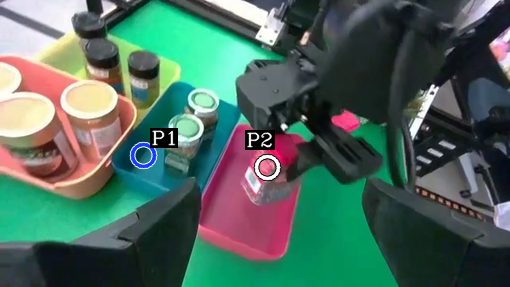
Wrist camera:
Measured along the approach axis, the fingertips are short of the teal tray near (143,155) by 28.4 centimetres.
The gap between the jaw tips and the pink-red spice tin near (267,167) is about 18.7 centimetres.
